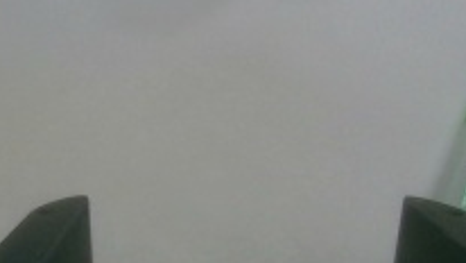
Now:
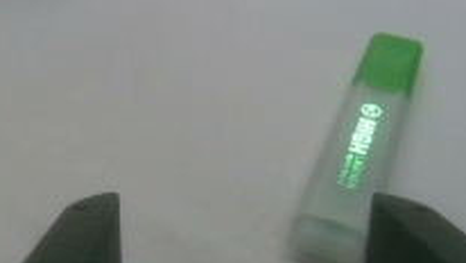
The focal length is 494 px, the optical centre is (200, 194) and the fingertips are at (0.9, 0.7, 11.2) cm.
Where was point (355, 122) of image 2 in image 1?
out of view
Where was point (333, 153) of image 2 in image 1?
[453, 182]
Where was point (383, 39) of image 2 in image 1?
out of view
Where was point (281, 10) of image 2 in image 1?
[391, 50]
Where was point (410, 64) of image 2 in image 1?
out of view
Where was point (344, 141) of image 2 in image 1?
[464, 174]
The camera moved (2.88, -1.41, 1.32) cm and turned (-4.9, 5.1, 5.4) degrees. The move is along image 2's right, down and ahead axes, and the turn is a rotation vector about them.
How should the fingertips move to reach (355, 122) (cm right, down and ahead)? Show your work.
Same point in image 1: out of view, so can't triangulate
Depth ≈ 18.7 cm
Right of the camera = (x − centre x) × depth ÷ focal length = (355 − 200) × 18.7 ÷ 494 = 5.9 cm
Down from the camera = (y − centre y) × depth ÷ focal length = (122 − 194) × 18.7 ÷ 494 = -2.7 cm
Offset = (right, down, depth) − fingertips = (5.9, -2.7, 18.7) − (0.9, 0.7, 11.2) = (5.0, -3.4, 7.5) cm
If I closed now, would that point be between the fingertips? no
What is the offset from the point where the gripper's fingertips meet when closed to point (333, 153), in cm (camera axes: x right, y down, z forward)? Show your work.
Same point in image 1: (453, 182)
Lens distortion: small
With the camera's turn undone = (453, 182) rotated by (4.9, -5.1, -5.4) degrees = (397, 120)
Parallax in x = 397 − 333 = 64 px
Pixels from centre = 397 − 200 = 197 px
Depth = (focal length × move right − pixels from centre × move ahead) ÷ parallax = (494 × 2.88 − 197 × 1.32) ÷ 64 = (1422.72 − 260.04) ÷ 64 = 1162.68 ÷ 64 = 18.2 cm
Right of the camera = (x − centre x) × depth ÷ focal length = (333 − 200) × 18.2 ÷ 494 = 4.9 cm
Down from the camera = (y − centre y) × depth ÷ focal length = (153 − 194) × 18.2 ÷ 494 = -1.5 cm
Offset = (right, down, depth) − fingertips = (4.9, -1.5, 18.2) − (0.9, 0.7, 11.2) = (4.0, -2.2, 7.0) cm
If I closed now, would that point be between the fingertips? no
